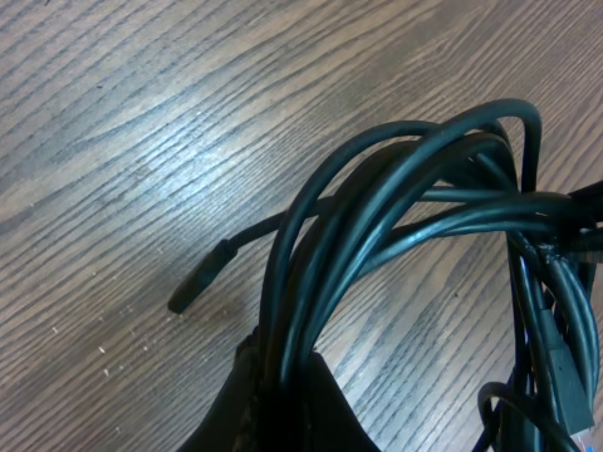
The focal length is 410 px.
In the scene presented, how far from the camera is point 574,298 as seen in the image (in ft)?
0.398

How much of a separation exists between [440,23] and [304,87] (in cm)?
10.1

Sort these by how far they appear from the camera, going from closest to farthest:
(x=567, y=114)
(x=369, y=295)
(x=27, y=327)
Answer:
(x=27, y=327)
(x=369, y=295)
(x=567, y=114)

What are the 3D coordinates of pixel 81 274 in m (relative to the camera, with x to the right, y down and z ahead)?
(-0.104, 0.023, 0.188)

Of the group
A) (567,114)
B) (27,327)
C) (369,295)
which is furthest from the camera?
(567,114)

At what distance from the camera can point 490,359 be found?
0.250 m

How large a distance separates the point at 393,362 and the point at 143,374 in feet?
0.439

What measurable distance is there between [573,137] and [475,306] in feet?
0.447

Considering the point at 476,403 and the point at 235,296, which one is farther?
the point at 476,403

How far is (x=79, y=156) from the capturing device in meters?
0.191

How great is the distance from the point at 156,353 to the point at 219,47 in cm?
16.0

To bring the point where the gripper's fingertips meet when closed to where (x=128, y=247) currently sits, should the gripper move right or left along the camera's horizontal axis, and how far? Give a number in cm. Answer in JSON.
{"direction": "left", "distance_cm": 8.0}

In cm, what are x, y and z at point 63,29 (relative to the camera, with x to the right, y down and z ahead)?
(-11.5, -9.5, 19.2)

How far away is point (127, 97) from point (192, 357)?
13.3 cm

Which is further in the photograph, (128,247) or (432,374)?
(432,374)

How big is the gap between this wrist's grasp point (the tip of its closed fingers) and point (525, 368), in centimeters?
8.5

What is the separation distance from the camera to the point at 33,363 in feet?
0.592

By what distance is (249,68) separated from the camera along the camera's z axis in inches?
8.55

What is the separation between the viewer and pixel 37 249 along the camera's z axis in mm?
184

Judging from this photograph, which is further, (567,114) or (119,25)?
(567,114)

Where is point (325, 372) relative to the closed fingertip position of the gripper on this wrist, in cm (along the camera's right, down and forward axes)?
(0.9, -0.5, -1.6)

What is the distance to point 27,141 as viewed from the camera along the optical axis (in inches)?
7.29

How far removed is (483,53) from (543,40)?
0.051 m

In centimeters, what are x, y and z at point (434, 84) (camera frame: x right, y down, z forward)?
(8.0, -8.5, 24.9)

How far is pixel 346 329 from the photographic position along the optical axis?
225mm

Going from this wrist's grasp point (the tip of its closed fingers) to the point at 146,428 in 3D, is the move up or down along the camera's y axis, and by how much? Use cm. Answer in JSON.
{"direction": "down", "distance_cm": 6.4}

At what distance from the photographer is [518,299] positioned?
5.18 inches
